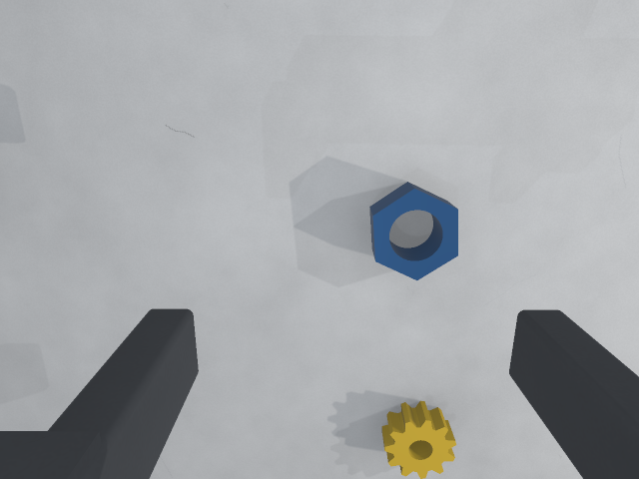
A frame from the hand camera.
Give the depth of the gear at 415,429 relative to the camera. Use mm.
Roughly 233 mm from the viewpoint.

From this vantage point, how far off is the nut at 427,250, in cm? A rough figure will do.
Depth: 21 cm.

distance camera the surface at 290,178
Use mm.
About 214 mm.

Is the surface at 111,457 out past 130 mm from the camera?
No

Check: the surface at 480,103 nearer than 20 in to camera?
Yes

